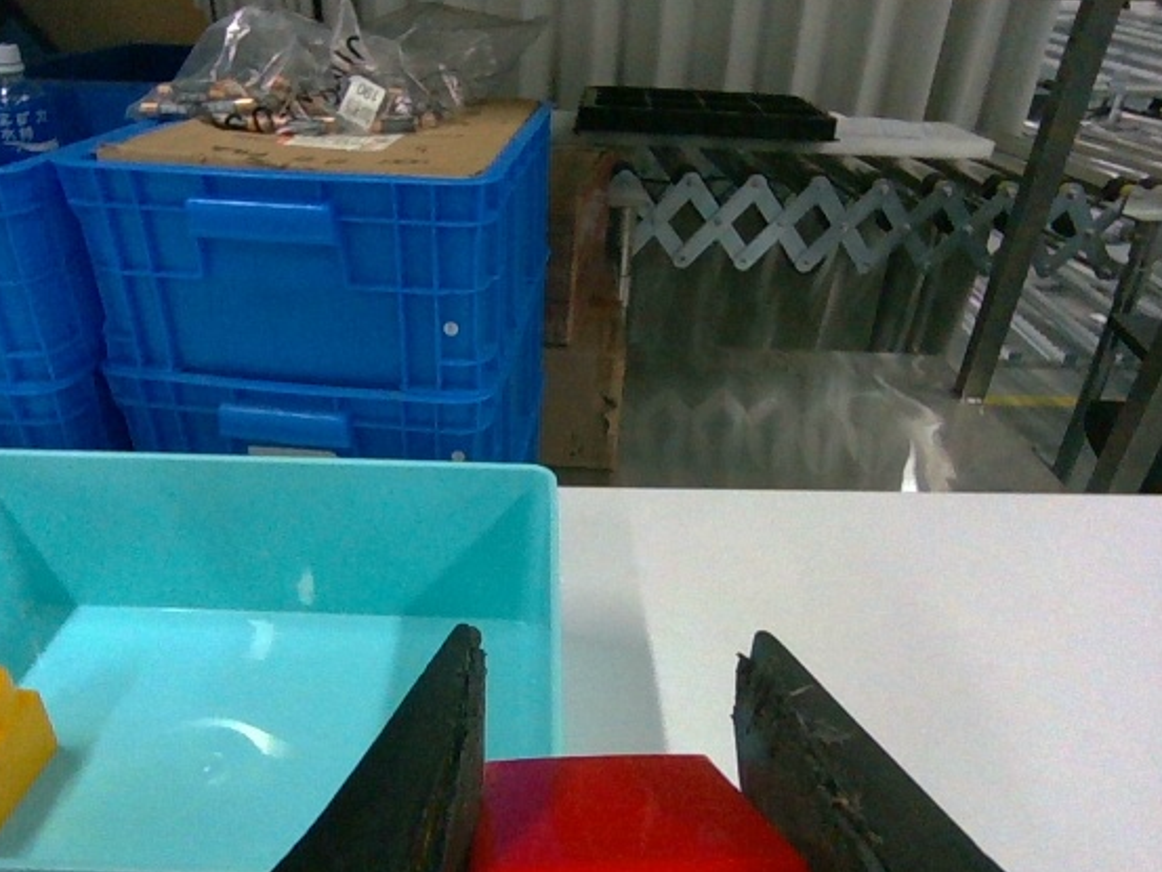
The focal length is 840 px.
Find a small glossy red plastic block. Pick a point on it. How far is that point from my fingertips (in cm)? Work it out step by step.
Where the fingertips would meet: pixel (596, 667), depth ≈ 10.1 cm
Small glossy red plastic block: pixel (633, 860), depth ≈ 7.6 cm
Forward = object depth - fingertip depth = 7.6 - 10.1 = -2.5 cm
Right of the fingertips ≈ 0.1 cm
Down from the fingertips ≈ 1.2 cm
Straight-line distance = sqrt(forward^2 + right^2 + down^2) = sqrt((-2.5)^2 + 0.1^2 + 1.2^2) = 2.8 cm
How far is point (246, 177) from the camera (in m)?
0.57
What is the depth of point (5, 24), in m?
1.28
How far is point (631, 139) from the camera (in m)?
1.43
